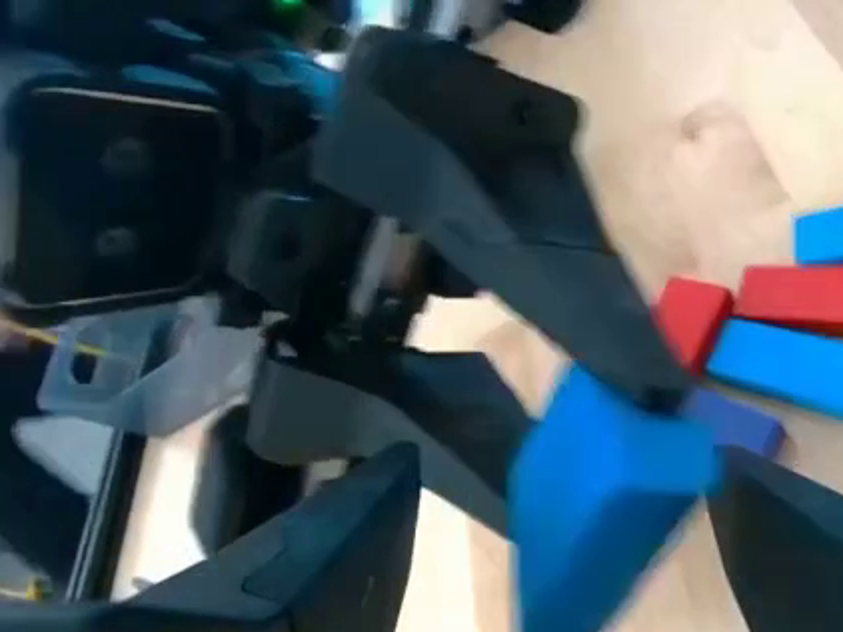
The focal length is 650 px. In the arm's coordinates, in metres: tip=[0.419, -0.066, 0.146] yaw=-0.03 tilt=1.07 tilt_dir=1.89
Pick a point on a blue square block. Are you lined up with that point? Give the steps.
Blue square block: pixel (614, 471)
Where the gripper would land if lowered straight down: (570, 480)
Gap right in the picture ≈ 0.016 m
Gap up in the picture ≈ -0.012 m
Picture right, in the arm's axes = (cos(yaw), sin(yaw)) = (cos(-0.03), sin(-0.03)) = (1.000, -0.030)
Picture up, in the arm's axes = (-sin(yaw), cos(yaw)) = (0.030, 1.000)
Move = gap right * picture right + gap up * picture up = 0.016 * (1.000, -0.030) + (-0.012) * (0.030, 1.000) = (0.016, -0.012) m
New position = tip + move = (0.419, -0.066) + (0.016, -0.012) = (0.435, -0.078) m
Distance to move = sqrt(0.016^2 + (-0.012)^2) = 0.02000 m
Lined up (within 0.02 m)? 0.02000 >= 0.02, so no
